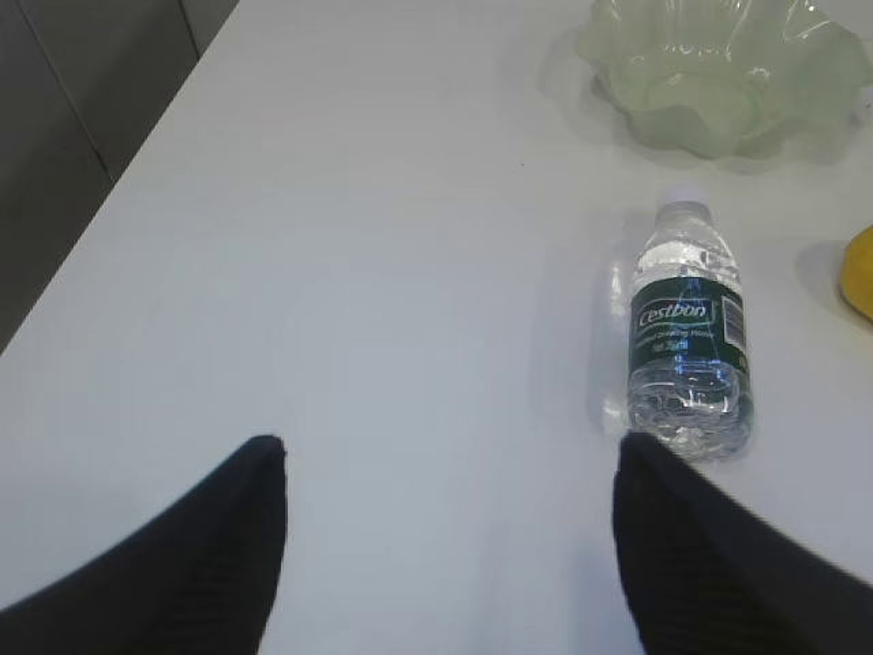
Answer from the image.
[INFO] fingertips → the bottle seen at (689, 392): 24.0 cm
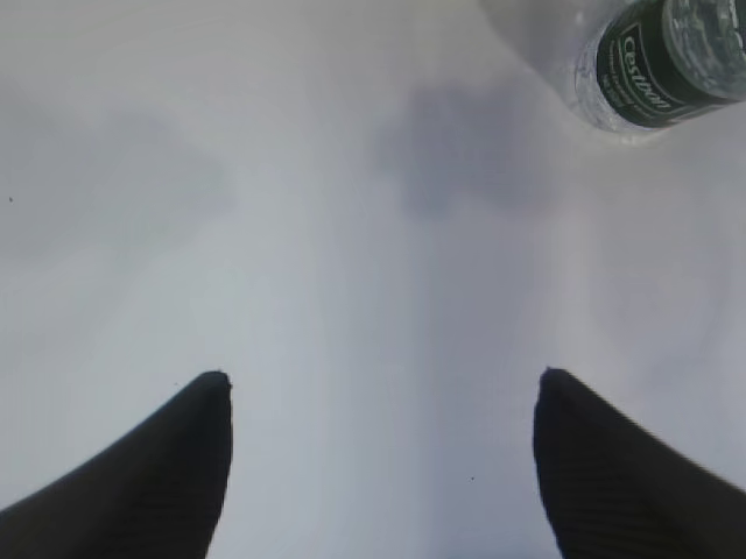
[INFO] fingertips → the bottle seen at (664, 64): 17.9 cm
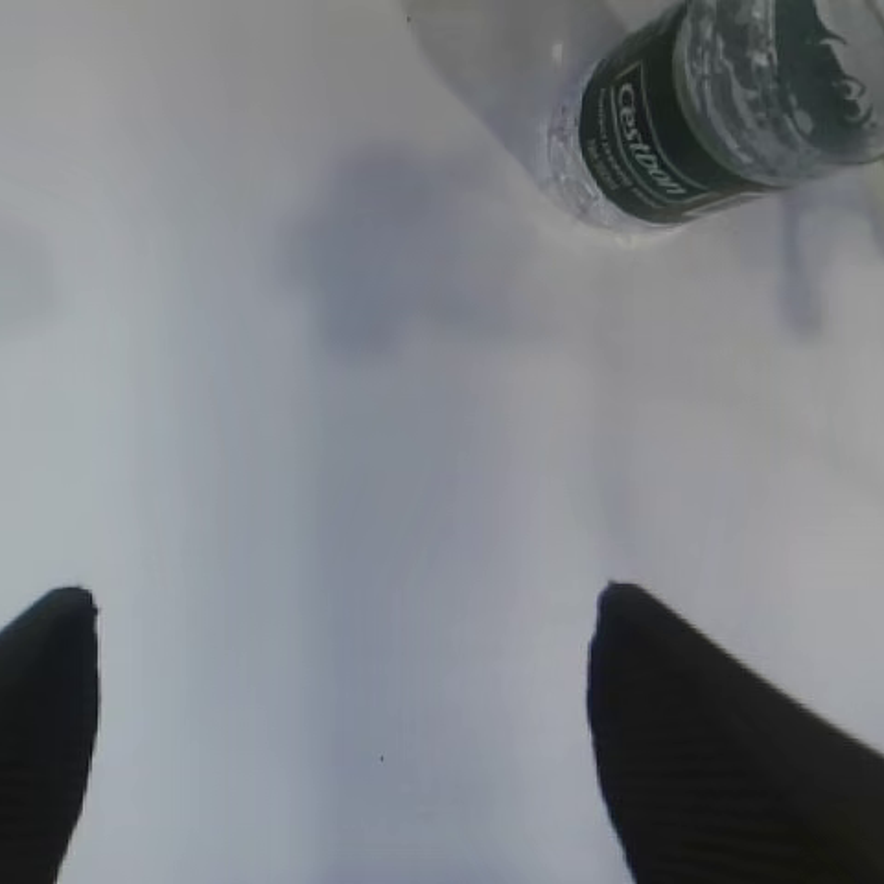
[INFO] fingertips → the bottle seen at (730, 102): 17.0 cm
